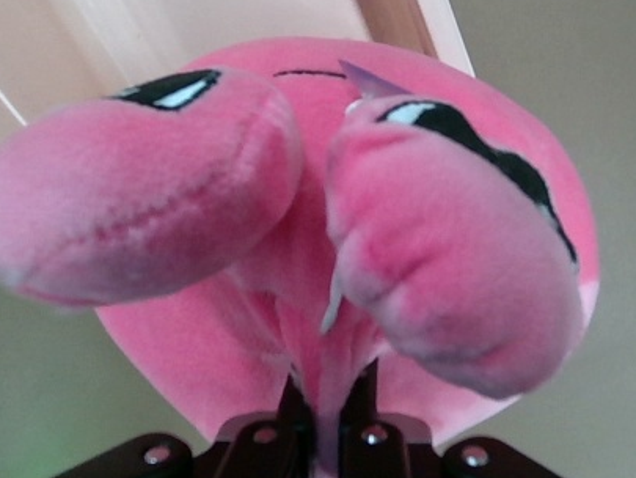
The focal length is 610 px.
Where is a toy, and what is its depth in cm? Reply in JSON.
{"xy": [307, 208], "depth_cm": 13.0}
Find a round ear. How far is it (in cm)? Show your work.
Position in the image: (129, 195)
Opposite edges: (104, 99), (163, 293)
Size in pixels = √((163 - 104)² + (293 - 99)²) = 203 px
Physical size ≈ 3.5 cm
Distance from the camera = focal length × physical size / size in pixels = 610 × 3.5 / 203 = 10.5 cm
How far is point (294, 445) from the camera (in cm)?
11.7
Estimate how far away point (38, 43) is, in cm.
35.8
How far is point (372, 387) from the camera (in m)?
0.14
